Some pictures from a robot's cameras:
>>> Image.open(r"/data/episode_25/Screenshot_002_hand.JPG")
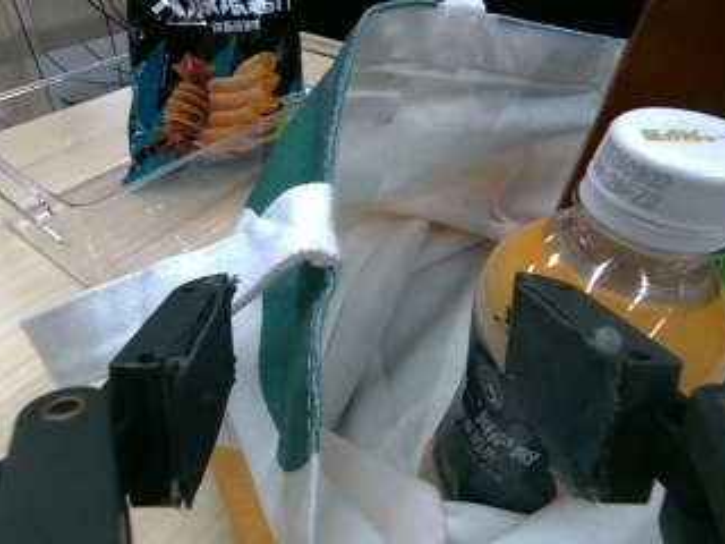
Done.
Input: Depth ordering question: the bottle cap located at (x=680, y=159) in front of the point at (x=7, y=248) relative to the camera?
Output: Yes
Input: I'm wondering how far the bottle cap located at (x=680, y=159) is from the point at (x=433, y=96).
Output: 16.9 cm
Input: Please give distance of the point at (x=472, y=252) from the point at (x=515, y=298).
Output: 23.0 cm
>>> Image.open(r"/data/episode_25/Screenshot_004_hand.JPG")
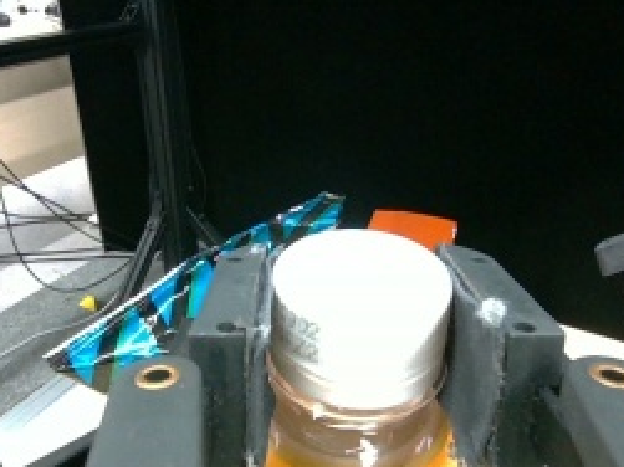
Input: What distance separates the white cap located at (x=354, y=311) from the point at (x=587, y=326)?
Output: 125.9 cm
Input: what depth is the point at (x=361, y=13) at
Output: 111.5 cm
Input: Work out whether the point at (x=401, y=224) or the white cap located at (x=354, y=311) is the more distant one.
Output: The point at (x=401, y=224)
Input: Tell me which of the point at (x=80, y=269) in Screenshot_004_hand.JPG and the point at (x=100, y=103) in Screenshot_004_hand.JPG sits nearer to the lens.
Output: The point at (x=100, y=103) in Screenshot_004_hand.JPG
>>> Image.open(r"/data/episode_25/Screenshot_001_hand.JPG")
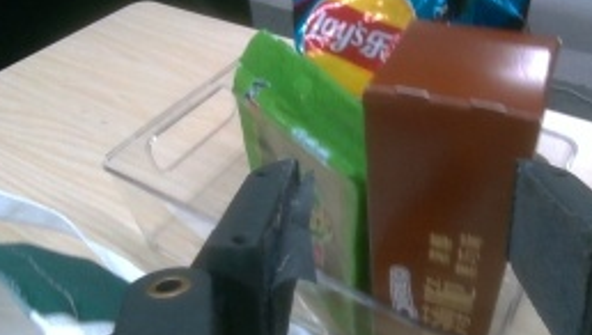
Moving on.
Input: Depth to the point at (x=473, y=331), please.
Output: 20.9 cm
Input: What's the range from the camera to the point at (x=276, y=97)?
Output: 24.5 cm
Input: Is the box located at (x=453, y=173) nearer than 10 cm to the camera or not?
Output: No
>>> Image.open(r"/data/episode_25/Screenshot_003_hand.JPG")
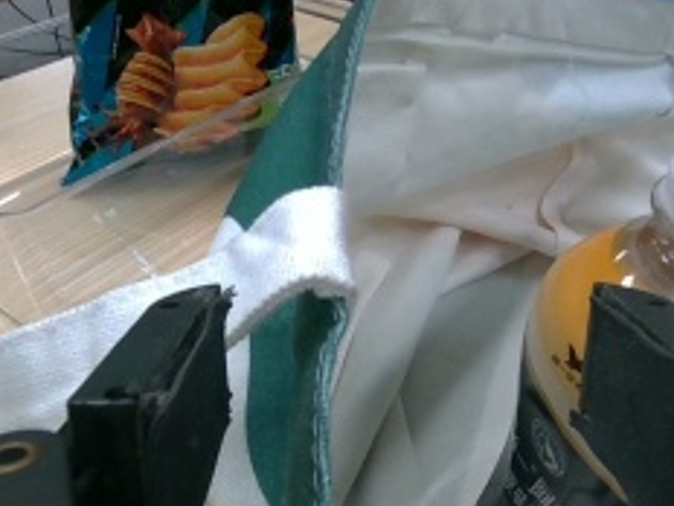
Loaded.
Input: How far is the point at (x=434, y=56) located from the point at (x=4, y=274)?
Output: 18.8 cm
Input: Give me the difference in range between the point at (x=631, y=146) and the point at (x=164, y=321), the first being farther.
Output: 20.9 cm
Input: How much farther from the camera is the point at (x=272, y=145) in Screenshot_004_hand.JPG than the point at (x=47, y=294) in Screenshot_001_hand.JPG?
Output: 118.4 cm
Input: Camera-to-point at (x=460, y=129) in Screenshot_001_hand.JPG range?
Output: 14.2 cm
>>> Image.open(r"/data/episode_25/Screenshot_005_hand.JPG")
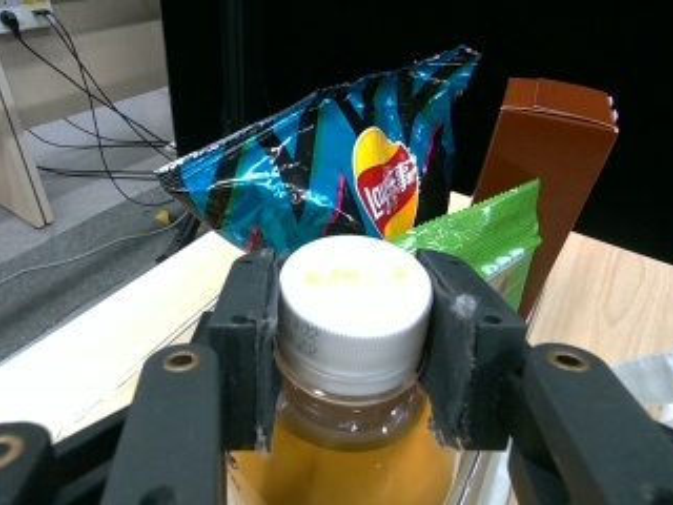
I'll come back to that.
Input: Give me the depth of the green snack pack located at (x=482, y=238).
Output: 20.4 cm
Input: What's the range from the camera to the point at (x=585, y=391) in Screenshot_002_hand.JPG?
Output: 7.6 cm
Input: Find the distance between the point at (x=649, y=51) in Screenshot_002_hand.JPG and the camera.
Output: 17.5 cm
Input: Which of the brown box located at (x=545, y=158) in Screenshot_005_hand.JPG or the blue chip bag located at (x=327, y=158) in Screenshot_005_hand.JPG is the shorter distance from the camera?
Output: The blue chip bag
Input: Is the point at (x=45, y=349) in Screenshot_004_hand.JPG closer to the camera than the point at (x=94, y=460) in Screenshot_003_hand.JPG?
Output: No
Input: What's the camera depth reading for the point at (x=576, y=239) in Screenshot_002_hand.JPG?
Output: 11.5 cm
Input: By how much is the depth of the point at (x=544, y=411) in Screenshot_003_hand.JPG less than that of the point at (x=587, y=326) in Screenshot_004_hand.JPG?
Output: 104.7 cm
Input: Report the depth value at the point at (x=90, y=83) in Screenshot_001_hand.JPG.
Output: 55.4 cm
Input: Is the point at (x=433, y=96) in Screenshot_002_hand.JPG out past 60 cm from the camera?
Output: No
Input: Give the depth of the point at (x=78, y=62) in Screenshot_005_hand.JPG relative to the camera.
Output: 129.3 cm
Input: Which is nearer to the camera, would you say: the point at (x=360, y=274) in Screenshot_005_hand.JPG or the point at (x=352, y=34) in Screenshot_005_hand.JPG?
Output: The point at (x=360, y=274) in Screenshot_005_hand.JPG
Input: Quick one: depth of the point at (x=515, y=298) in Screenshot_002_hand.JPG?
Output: 9.9 cm
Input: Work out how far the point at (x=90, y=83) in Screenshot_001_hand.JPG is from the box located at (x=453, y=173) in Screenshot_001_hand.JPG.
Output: 48.7 cm
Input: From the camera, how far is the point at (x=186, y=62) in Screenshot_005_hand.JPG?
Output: 123.7 cm
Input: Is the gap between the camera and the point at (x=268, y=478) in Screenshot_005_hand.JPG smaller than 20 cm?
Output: Yes
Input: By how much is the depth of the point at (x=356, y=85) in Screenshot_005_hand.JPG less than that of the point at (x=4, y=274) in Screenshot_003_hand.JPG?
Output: 4.8 cm
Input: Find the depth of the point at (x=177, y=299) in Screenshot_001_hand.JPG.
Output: 6.4 cm
